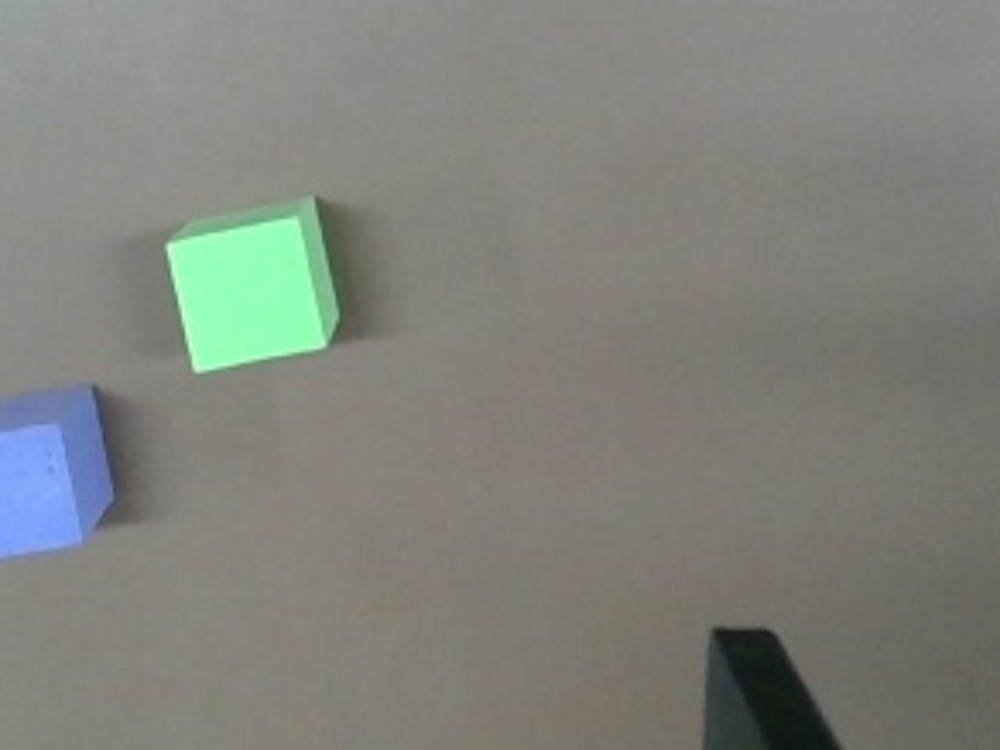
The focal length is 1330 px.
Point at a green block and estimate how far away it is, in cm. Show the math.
Location: (248, 272)
Endpoints: (180, 301), (328, 270)
Size in pixels = sqrt((328 - 180)^2 + (301 - 270)^2) = 151 px
Real size: about 6.6 cm
Depth = focal length * real size / size in pixels = 1330 * 6.6 / 151 = 58.1 cm
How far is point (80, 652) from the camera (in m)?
0.676
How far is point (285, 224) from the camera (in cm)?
58.1
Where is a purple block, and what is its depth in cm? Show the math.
Location: (22, 467)
Endpoints: (9, 398), (36, 549)
Size in pixels = sqrt((36 - 9)^2 + (549 - 398)^2) = 153 px
Real size: about 7.3 cm
Depth = focal length * real size / size in pixels = 1330 * 7.3 / 153 = 63.5 cm
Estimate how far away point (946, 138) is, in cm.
62.3
